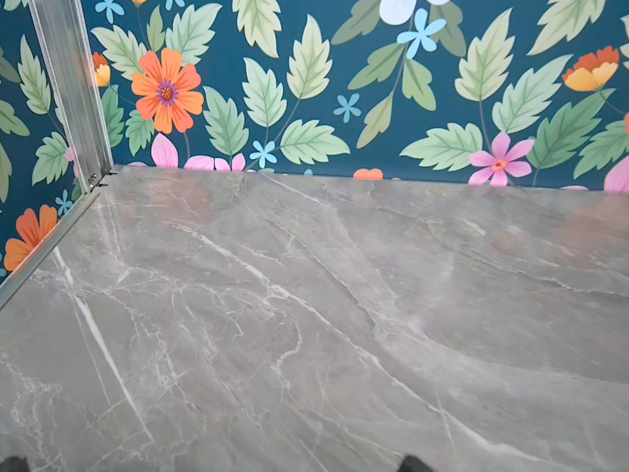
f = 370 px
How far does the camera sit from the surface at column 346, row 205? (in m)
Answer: About 0.398 m.
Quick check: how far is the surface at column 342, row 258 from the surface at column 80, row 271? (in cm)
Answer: Best guess: 22.5 cm.
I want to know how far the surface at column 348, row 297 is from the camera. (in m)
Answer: 0.291 m from the camera.
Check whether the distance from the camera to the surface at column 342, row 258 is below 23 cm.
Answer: no
